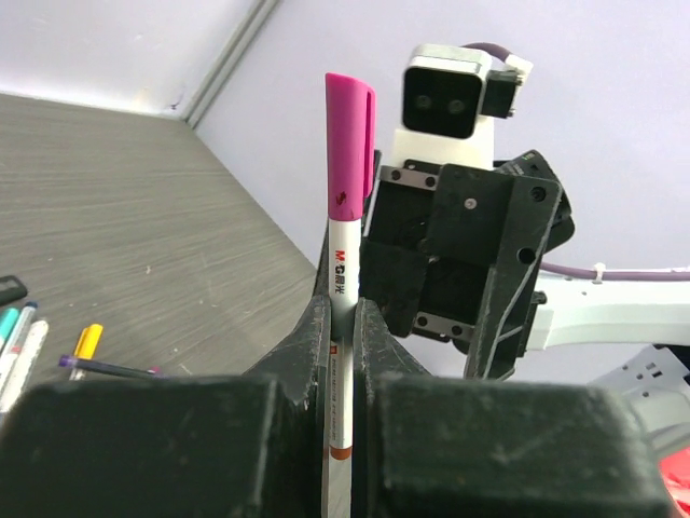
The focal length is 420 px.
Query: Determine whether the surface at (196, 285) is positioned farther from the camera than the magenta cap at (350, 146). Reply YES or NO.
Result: YES
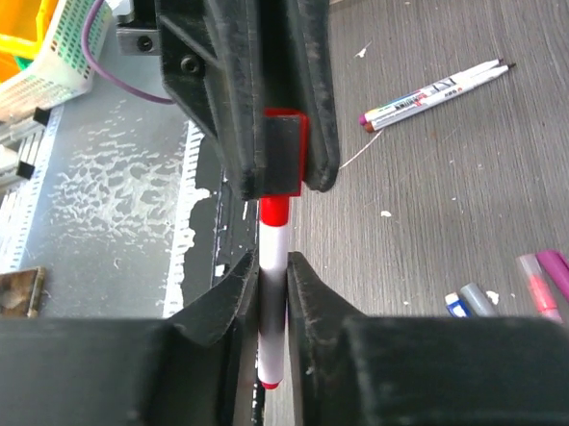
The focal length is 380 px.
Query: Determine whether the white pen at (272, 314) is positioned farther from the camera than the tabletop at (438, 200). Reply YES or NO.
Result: NO
